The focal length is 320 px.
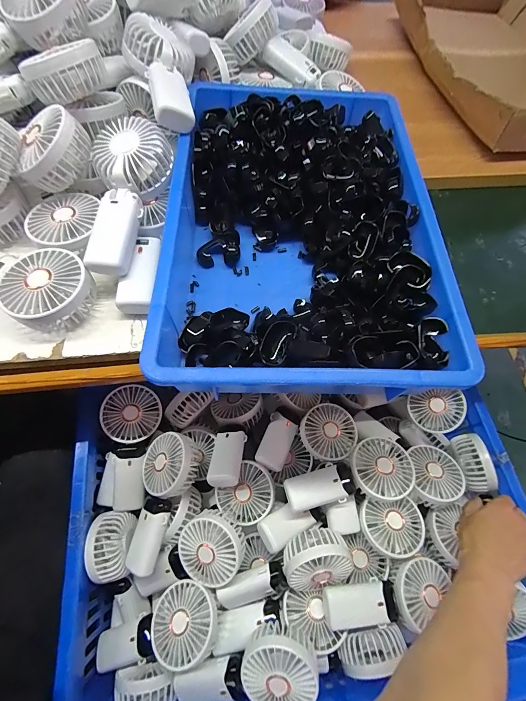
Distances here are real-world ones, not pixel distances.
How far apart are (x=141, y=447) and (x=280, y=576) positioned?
272 mm

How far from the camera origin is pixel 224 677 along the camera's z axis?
38.6 cm

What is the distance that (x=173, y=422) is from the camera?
520mm

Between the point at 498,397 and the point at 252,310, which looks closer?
the point at 252,310

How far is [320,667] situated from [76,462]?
0.424 meters

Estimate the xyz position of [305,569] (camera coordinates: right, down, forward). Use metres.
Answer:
(0.053, 0.275, 0.402)

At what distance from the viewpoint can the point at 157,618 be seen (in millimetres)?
423

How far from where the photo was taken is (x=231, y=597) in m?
0.427

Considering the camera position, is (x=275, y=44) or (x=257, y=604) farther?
(x=275, y=44)

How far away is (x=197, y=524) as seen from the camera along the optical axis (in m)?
0.425

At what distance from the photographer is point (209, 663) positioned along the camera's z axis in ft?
1.315

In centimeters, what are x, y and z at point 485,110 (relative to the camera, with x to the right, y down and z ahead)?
(33.9, -36.7, 48.7)

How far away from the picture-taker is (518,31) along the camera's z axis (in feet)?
2.455

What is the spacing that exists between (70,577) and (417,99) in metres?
0.942

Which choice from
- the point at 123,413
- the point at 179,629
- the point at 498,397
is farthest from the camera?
the point at 498,397

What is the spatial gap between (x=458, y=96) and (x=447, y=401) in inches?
19.58

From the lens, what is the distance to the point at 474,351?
10.94 inches

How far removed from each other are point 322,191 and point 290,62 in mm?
297

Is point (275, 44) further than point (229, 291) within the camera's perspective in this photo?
Yes

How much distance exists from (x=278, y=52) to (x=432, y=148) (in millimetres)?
290

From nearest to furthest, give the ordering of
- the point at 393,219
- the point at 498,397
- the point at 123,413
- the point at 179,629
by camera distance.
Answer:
the point at 393,219, the point at 179,629, the point at 123,413, the point at 498,397

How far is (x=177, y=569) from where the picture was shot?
44.1 cm

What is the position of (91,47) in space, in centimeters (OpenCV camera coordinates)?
(-18.6, -32.8, 34.6)
